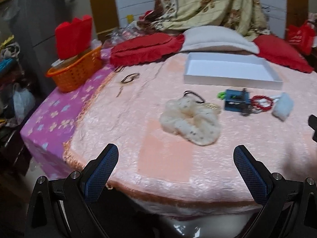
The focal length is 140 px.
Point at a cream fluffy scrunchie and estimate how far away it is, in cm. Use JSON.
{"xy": [190, 123], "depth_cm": 27.4}
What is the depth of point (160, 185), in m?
0.205
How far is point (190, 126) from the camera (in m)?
0.262
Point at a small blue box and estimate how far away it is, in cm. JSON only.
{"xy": [235, 100], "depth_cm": 30.5}
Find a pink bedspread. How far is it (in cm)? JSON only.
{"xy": [154, 137], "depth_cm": 28.1}
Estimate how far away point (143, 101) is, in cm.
37.7
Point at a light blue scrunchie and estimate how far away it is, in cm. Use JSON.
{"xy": [283, 106], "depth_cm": 26.8}
